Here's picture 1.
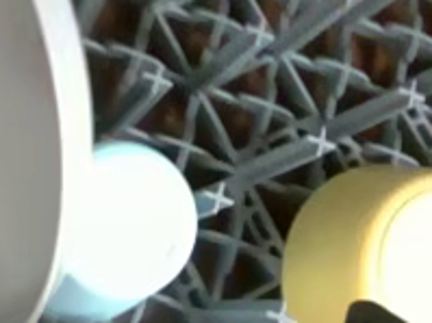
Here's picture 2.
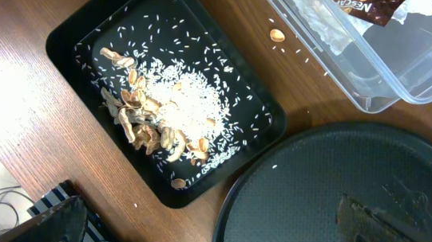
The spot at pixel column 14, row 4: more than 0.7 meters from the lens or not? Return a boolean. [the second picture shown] False
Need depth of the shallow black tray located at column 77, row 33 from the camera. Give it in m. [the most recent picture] 0.337 meters.
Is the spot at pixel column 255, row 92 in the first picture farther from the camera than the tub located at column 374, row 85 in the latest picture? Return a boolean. True
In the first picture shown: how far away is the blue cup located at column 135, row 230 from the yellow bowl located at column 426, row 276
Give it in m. 0.130 meters.
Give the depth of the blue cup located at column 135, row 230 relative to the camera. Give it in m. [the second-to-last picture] 0.260 meters.
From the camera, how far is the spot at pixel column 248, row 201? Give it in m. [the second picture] 0.360 meters.
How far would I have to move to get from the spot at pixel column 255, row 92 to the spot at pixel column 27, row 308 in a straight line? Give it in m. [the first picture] 0.239 meters.
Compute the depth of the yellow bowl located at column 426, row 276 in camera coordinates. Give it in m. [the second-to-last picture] 0.320 meters.
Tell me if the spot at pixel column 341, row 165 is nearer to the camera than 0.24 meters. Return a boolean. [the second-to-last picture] False
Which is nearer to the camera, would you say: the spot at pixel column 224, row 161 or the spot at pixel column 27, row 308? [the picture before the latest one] The spot at pixel column 27, row 308.
